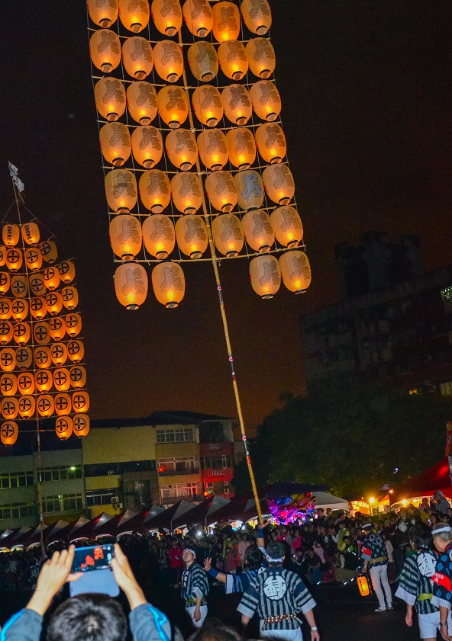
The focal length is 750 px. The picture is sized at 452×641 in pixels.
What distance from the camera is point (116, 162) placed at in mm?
15454

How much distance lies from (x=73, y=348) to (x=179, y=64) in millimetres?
17930

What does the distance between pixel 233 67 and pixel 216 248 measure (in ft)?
12.5

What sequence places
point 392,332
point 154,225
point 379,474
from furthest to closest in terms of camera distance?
1. point 392,332
2. point 379,474
3. point 154,225

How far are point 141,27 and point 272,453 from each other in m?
34.3

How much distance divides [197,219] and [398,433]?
2883 centimetres

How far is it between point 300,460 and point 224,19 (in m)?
30.1

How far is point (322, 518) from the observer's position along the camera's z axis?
74.9ft

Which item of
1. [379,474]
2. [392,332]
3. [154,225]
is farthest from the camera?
[392,332]

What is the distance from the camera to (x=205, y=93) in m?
15.3

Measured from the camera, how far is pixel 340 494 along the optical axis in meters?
40.4

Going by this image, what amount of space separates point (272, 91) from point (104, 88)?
11.4ft

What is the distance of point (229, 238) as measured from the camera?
605 inches

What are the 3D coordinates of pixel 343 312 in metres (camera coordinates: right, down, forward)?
(11.47, -0.75, 72.55)

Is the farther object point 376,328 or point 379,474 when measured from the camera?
point 376,328

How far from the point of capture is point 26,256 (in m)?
32.0

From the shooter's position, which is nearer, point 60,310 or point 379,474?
point 60,310

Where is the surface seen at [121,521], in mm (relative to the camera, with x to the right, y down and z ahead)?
(-4544, 8793, 32870)

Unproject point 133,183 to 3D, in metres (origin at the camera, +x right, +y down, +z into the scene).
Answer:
(-1.89, -2.83, 15.39)

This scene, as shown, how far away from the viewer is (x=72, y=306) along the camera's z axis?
1240 inches

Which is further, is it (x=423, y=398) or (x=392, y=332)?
(x=392, y=332)

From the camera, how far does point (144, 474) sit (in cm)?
6269

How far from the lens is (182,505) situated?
2875cm
